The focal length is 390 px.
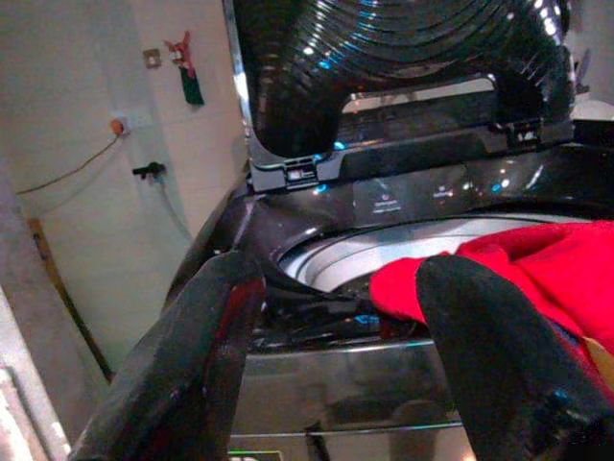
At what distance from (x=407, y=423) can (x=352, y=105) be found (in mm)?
452

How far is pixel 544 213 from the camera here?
0.570 m

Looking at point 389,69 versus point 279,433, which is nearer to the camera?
point 279,433

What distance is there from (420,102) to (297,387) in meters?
0.515

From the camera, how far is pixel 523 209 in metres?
0.589

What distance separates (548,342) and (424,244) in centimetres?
56.4

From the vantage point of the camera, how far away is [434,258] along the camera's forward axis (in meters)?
0.104

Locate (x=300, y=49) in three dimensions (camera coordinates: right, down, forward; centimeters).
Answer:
(-1.3, -23.5, 51.0)

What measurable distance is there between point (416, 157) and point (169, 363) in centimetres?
54.8

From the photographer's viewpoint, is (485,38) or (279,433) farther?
(485,38)

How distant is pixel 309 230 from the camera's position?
55.4 centimetres

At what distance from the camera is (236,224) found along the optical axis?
0.441m

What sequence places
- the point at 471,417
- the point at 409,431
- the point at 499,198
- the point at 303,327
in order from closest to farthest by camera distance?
1. the point at 471,417
2. the point at 409,431
3. the point at 303,327
4. the point at 499,198

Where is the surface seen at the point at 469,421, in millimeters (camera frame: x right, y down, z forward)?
(32, 39, 79)

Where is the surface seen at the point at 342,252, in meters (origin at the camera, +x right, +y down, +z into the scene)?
(0.047, 0.034, 0.590)

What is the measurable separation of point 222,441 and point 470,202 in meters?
0.586

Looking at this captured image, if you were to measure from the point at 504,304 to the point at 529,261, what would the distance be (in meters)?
0.152

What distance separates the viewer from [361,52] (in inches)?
19.95

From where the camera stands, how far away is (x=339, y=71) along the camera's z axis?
1.678 ft

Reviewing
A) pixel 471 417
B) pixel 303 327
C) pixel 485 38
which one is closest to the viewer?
pixel 471 417

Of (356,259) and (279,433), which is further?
(356,259)

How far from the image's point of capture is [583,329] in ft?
0.567

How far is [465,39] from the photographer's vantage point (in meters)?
0.505
